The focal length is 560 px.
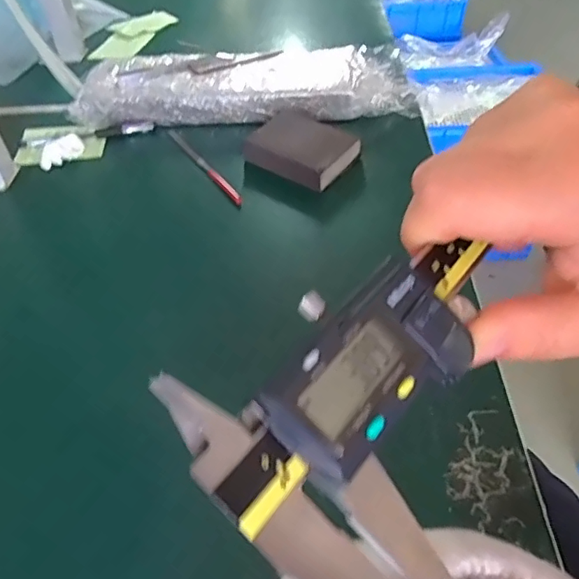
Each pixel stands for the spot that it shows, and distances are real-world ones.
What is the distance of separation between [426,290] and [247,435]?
0.063 metres

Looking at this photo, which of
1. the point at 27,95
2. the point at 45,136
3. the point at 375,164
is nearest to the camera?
the point at 375,164

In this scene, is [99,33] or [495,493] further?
[99,33]

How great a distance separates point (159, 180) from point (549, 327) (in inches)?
20.18

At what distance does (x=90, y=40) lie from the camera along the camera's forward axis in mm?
785

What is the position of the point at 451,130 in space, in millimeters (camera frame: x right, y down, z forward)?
(348, -342, 1197)

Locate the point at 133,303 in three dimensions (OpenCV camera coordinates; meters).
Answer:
(-0.169, 0.015, 0.605)

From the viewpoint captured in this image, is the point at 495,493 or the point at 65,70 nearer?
the point at 495,493

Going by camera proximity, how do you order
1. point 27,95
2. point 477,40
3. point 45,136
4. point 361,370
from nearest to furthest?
1. point 361,370
2. point 45,136
3. point 27,95
4. point 477,40

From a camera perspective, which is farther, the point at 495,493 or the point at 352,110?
the point at 352,110

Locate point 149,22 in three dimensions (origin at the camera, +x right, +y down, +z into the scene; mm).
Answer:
(-204, -390, 811)

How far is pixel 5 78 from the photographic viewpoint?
0.710 m

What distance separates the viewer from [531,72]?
1.342 m

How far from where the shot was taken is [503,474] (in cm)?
33.0

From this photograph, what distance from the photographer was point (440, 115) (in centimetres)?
124.1

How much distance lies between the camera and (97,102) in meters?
0.596

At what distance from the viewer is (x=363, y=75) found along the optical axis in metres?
0.588

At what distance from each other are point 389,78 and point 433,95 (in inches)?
28.08

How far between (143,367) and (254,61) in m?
0.353

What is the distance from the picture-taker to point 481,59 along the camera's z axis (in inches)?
61.25

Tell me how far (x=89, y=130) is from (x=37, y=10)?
217mm

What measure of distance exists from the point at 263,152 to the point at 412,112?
18.4 cm

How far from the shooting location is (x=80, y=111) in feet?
1.985
